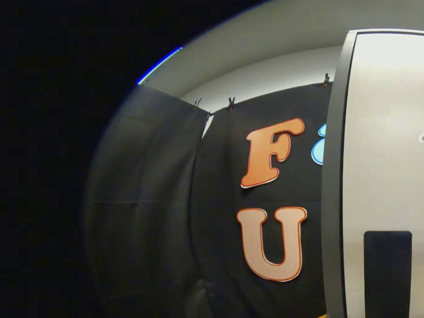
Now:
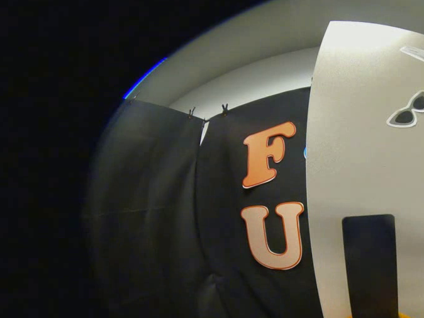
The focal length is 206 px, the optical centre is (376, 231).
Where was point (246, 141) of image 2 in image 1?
[249, 136]
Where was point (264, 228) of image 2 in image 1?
[261, 234]
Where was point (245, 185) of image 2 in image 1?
[243, 184]
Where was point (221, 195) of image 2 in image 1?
[218, 194]
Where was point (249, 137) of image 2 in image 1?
[253, 132]
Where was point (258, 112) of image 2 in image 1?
[266, 107]
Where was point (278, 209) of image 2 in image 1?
[278, 214]
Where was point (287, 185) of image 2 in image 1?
[290, 188]
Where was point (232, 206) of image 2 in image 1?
[228, 207]
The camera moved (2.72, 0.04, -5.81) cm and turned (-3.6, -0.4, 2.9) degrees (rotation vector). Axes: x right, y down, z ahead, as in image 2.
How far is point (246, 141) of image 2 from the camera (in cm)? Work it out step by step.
In image 1: (249, 136)
Lens distortion: too large to triangulate
Depth by eye ≈ 73.0 cm
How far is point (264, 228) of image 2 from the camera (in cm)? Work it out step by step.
In image 1: (261, 234)
Lens distortion: too large to triangulate
Depth by eye ≈ 78.0 cm
